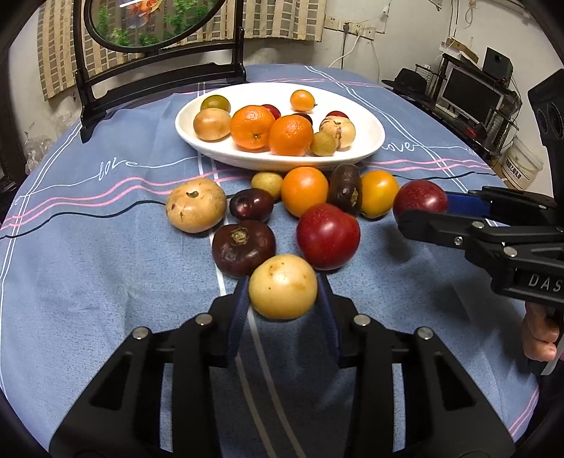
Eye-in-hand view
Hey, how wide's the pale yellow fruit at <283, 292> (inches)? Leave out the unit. 1.4
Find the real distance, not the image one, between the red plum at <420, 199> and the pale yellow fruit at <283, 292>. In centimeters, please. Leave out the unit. 9.3
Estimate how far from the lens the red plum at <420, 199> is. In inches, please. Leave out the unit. 4.3
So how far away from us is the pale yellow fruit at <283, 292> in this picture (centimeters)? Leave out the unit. 10.0
